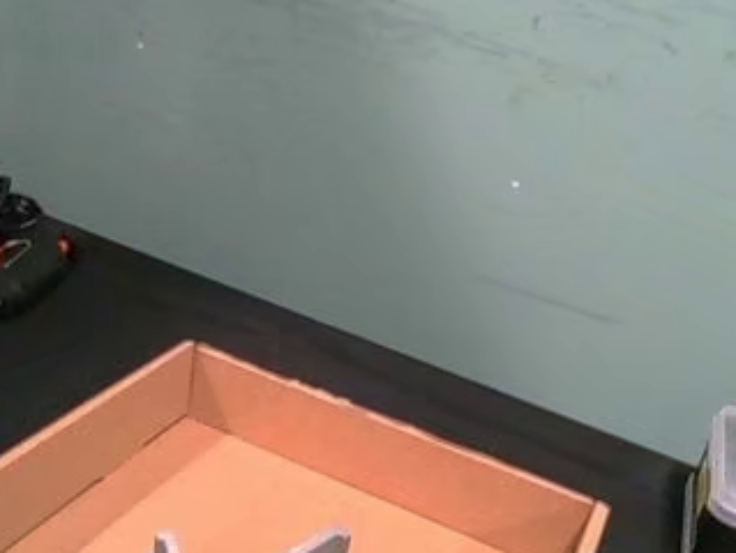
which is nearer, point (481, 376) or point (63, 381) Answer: point (63, 381)
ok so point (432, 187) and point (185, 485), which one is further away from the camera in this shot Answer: point (432, 187)
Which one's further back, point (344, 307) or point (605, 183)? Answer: point (344, 307)
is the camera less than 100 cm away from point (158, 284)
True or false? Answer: True.
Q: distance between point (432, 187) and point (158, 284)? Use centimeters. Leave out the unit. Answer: 31.0
